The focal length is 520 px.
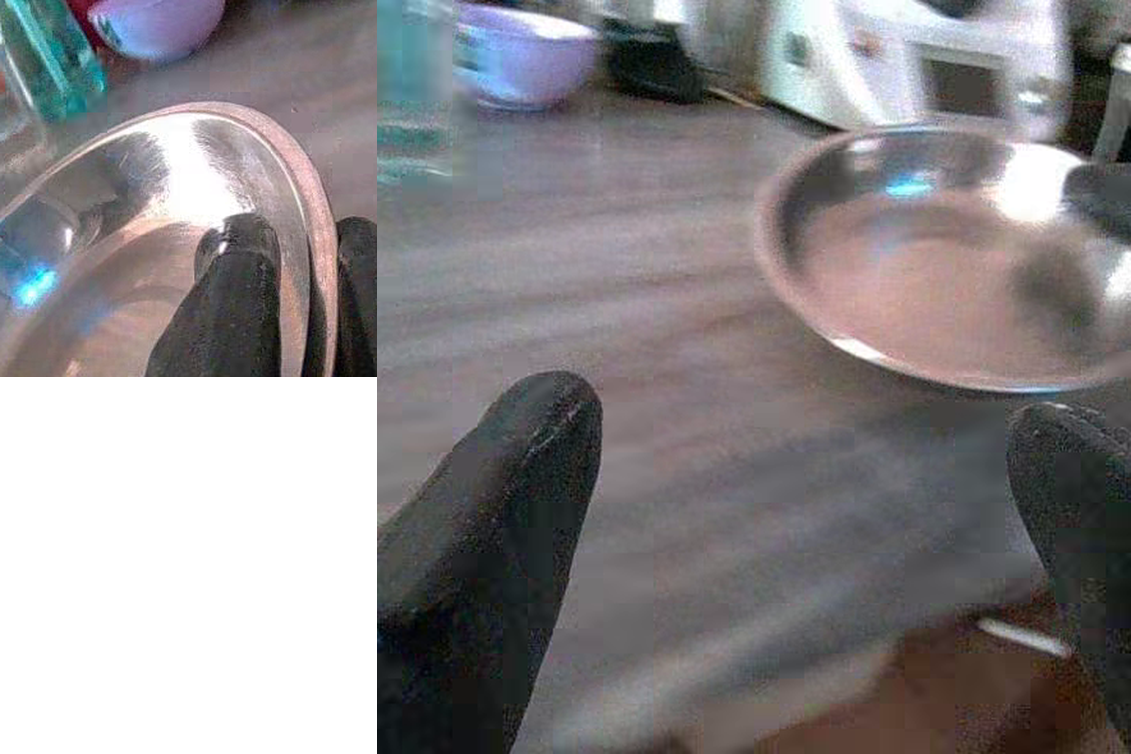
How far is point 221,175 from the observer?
0.154 m

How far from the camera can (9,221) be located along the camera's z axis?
7.53 inches

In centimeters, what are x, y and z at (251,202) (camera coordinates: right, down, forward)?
(1.8, 0.4, 14.2)

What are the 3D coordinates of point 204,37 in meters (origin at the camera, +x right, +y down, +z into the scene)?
(0.016, -0.133, 0.460)

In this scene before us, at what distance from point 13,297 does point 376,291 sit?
0.491 feet

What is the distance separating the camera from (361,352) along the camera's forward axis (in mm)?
64

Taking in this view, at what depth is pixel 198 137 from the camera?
152 mm

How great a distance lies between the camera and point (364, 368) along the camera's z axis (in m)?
0.062

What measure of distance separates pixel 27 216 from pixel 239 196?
0.273 feet

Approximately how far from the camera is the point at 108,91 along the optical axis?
461 mm

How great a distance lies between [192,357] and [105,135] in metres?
0.125

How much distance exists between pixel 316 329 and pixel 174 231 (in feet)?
0.335

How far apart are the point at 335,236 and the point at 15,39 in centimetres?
40.1

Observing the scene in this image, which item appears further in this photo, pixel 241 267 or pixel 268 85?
pixel 268 85

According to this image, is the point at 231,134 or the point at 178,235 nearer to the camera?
the point at 231,134

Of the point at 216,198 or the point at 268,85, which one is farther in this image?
the point at 268,85

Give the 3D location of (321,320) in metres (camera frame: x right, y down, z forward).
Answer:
(0.020, 0.020, 0.074)

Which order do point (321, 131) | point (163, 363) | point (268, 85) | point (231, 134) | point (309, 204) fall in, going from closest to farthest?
point (163, 363)
point (309, 204)
point (231, 134)
point (321, 131)
point (268, 85)

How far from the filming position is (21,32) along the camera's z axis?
43.1cm

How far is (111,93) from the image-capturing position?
1.492 feet

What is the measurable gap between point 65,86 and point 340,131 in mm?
289

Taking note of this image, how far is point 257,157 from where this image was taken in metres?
0.126

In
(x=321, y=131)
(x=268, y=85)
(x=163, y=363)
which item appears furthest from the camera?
(x=268, y=85)
